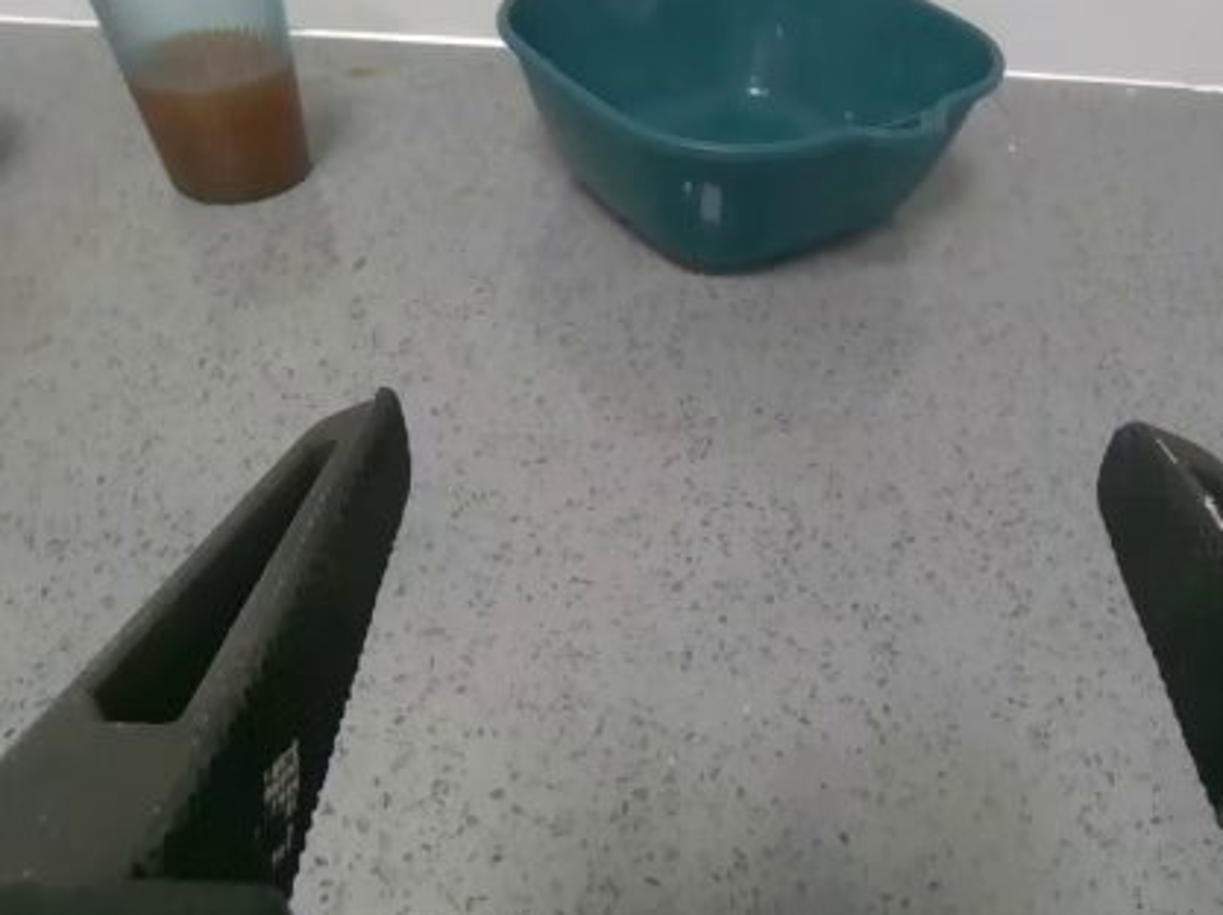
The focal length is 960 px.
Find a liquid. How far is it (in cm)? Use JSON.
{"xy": [215, 83], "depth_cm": 43.2}
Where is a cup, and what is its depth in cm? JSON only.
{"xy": [189, 1], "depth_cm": 41.5}
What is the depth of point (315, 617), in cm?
9.0
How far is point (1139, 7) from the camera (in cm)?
59.3
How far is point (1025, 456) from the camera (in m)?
0.376
